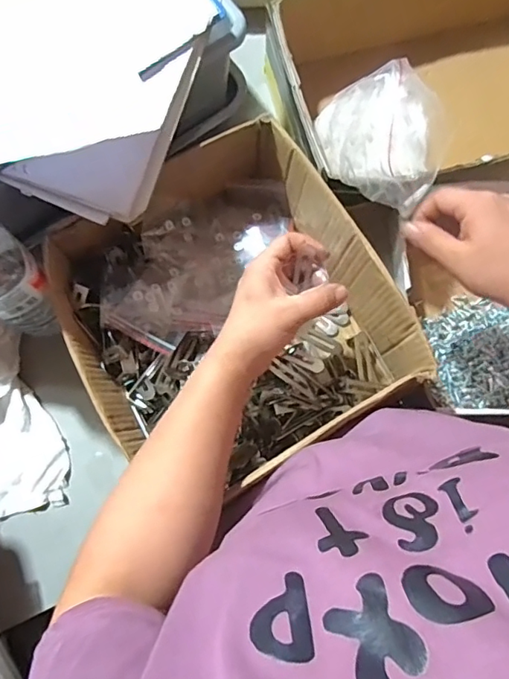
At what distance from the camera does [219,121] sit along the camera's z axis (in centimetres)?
59.5

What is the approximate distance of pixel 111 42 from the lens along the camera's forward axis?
44.8cm

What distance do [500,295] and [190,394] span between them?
0.808 feet

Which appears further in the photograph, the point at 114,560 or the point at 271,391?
the point at 271,391

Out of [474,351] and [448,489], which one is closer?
[448,489]

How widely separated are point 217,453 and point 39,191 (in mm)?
270

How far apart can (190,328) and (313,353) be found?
0.144m

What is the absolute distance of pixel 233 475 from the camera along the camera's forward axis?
1.646 ft

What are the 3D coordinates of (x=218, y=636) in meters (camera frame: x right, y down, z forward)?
(-0.017, 0.140, 0.242)

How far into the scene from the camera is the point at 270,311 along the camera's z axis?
0.405m

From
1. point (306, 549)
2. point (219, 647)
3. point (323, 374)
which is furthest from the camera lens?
point (323, 374)

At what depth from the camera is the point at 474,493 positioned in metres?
0.270

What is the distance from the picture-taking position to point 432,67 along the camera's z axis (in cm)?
64.5

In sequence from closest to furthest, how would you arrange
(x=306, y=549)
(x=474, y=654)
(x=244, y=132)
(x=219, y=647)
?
(x=474, y=654) < (x=219, y=647) < (x=306, y=549) < (x=244, y=132)

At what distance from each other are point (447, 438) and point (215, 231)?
0.335 m

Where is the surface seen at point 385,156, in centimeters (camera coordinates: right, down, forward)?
(13.1, -18.3, 51.5)

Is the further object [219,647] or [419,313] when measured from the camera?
[419,313]

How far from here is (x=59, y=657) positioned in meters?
0.301

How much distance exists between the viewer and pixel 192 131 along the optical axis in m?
0.587

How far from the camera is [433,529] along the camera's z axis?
0.263 metres

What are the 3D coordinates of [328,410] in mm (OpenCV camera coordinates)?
(77, 74, 537)

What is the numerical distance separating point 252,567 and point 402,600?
0.265 feet

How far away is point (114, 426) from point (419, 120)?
40.9cm
